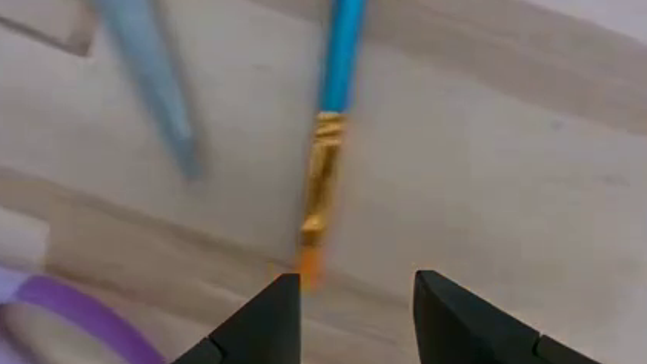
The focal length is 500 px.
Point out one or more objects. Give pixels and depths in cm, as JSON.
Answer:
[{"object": "blue-handled brush", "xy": [331, 111], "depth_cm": 11.6}]

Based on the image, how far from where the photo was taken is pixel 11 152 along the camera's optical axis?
0.13 m

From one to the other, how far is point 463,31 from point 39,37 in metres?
0.10

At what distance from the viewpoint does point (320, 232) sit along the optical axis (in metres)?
0.12

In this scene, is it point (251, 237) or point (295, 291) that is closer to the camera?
point (295, 291)

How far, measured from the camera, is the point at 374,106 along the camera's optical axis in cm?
11.8

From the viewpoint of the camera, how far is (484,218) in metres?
0.12

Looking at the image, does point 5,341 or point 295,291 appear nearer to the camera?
point 295,291

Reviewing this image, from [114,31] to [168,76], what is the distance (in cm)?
1.6

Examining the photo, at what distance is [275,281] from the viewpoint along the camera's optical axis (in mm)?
98

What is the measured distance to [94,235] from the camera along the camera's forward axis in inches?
5.08

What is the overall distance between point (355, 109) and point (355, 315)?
0.05 metres

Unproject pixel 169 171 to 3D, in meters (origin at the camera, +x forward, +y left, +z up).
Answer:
(0.125, 0.038, 0.003)

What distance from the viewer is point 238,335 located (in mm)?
73

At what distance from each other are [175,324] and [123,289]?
1.7cm

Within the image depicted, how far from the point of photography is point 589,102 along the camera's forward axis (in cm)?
11.3

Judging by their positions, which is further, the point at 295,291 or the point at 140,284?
the point at 140,284

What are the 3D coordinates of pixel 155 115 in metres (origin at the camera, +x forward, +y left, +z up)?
(0.123, 0.041, 0.016)
